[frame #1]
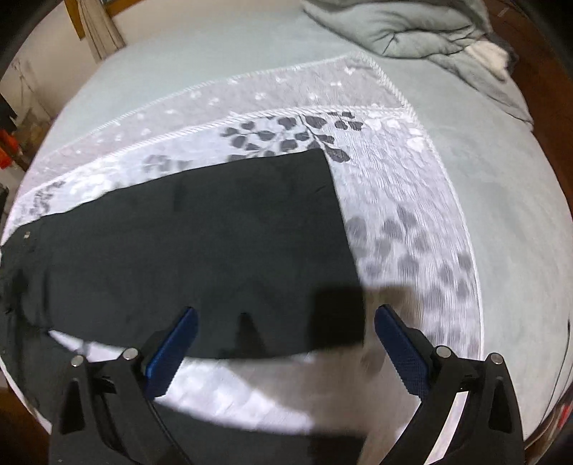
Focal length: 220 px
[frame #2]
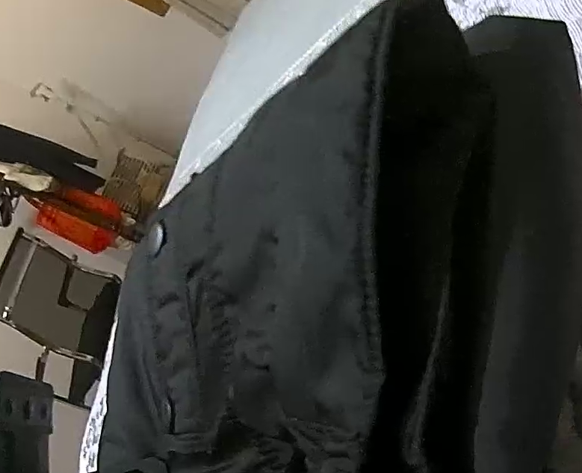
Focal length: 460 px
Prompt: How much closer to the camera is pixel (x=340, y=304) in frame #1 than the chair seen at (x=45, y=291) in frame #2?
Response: 161.3 centimeters.

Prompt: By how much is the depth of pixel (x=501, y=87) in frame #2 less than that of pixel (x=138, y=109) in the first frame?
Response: 21.7 centimeters.

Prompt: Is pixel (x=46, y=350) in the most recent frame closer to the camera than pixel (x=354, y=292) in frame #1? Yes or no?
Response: No.

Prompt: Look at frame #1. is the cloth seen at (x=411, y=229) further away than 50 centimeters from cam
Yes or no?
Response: No.

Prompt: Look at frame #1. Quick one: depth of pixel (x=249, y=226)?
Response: 19.6 centimeters.

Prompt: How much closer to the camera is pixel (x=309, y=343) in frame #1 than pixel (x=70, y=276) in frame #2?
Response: 181.0 centimeters.

